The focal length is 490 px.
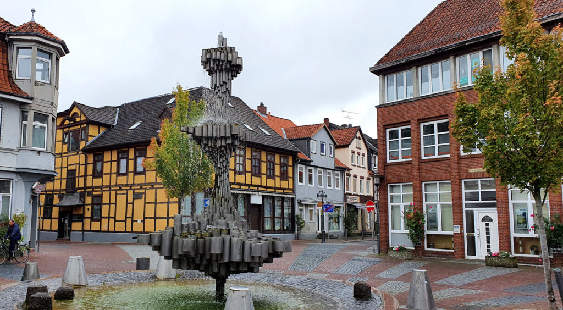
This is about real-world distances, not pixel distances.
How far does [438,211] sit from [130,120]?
23.5 meters

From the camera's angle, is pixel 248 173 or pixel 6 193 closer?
pixel 6 193

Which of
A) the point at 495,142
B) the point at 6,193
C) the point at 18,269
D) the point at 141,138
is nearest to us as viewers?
the point at 495,142

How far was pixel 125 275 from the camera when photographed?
1454 centimetres

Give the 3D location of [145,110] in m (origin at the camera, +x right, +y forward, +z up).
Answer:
(-9.98, 35.84, 3.29)

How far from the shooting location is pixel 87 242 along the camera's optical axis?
3247 cm

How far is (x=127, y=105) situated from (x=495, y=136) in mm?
32999

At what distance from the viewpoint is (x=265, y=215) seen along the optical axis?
3525 centimetres

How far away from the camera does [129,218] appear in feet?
106

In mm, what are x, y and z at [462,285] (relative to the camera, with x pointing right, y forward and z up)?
(5166, 13930, -3723)

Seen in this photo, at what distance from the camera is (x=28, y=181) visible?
70.6ft

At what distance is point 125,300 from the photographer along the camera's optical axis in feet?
33.8

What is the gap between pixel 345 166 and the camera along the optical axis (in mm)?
44656

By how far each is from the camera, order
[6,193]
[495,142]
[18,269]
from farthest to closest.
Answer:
[6,193], [18,269], [495,142]

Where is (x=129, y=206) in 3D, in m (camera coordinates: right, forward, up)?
(-10.07, 32.38, -3.44)

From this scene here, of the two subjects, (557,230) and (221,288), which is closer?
(221,288)

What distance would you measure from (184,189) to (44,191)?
18.7m

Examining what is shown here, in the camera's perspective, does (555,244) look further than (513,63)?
Yes

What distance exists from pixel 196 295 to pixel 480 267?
11.2 m

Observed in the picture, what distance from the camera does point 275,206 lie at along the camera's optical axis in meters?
36.2

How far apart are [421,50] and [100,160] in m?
23.2

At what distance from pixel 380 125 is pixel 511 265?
8726 mm

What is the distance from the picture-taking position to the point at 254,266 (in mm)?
9844
